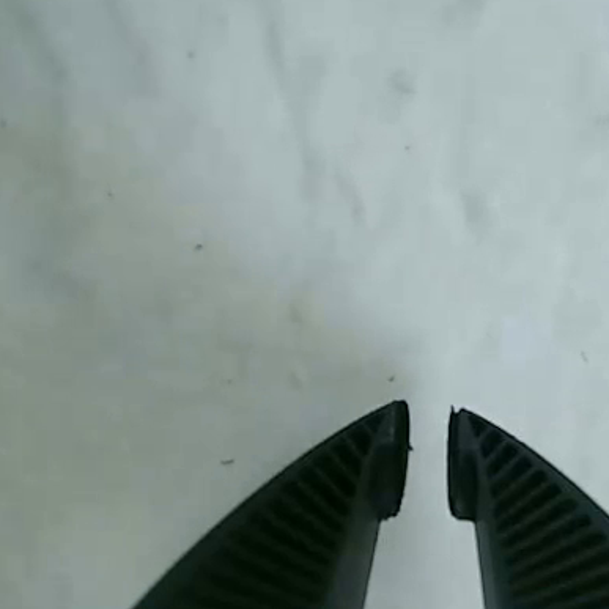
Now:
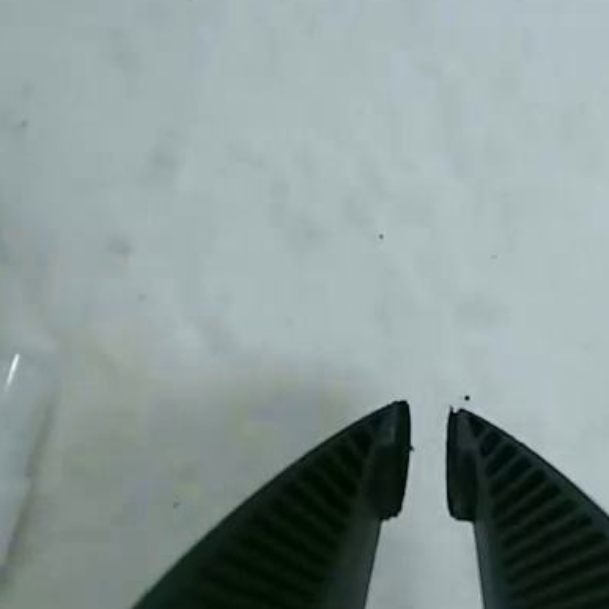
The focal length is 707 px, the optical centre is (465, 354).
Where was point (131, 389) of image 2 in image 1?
[375, 245]
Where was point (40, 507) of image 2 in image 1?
[257, 343]
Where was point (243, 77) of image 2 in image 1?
out of view
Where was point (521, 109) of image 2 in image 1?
out of view
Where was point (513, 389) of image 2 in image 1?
out of view
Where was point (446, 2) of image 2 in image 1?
out of view
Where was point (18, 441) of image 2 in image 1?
[251, 270]
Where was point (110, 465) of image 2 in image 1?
[338, 319]
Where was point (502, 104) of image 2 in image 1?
out of view
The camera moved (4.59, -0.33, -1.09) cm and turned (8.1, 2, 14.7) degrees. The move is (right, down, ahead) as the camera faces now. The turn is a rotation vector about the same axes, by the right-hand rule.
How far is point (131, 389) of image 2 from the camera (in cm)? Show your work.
Match in image 1: (375, 245)
Lens distortion: small
Without the rotation = (375, 245) rotated by (-8.1, -2, -14.7) degrees = (339, 374)
Disparity in x = 339 - 131 = 208 px
Pixels from centre = 339 - 465 = -126 px
Depth = (focal length * move right - pixels from centre * move ahead) / disparity = (707 * 4.59 - (-126) * (-1.09)) / 208 = (3245.13 - 137.34) / 208 = 3107.79 / 208 = 14.9 cm
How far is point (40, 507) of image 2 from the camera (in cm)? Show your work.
Match in image 1: (257, 343)
Lens distortion: small
Without the rotation = (257, 343) rotated by (-8.1, -2, -14.7) degrees = (244, 501)
Disparity in x = 244 - 40 = 204 px
Pixels from centre = 244 - 465 = -221 px
Depth = (focal length * move right - pixels from centre * move ahead) / disparity = (707 * 4.59 - (-221) * (-1.09)) / 204 = (3245.13 - 240.89) / 204 = 3004.24 / 204 = 14.7 cm
